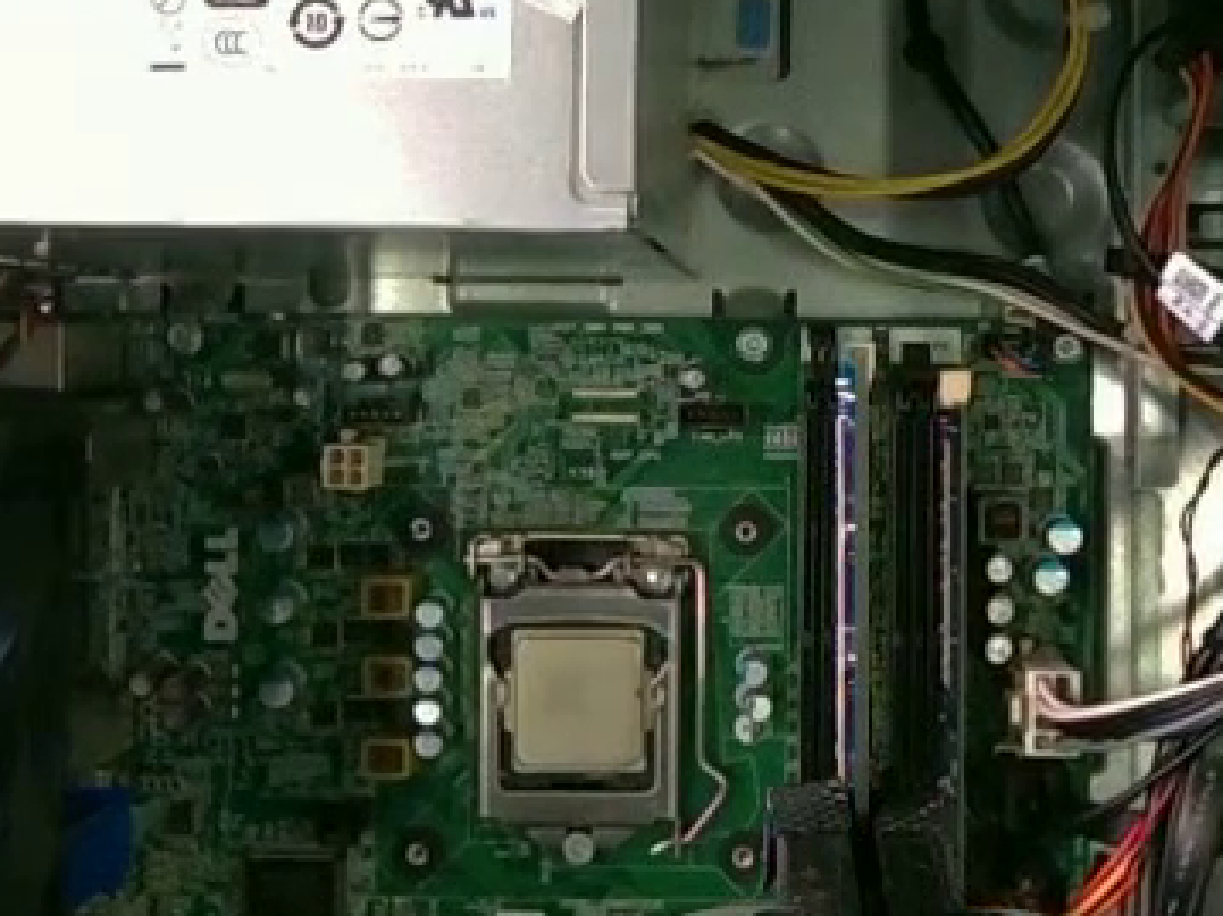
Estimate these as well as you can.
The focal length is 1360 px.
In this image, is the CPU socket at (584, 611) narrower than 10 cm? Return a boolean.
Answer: true
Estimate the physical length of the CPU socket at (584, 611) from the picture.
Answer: 2.6 in
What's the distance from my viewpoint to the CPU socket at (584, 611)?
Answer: 12.1 in
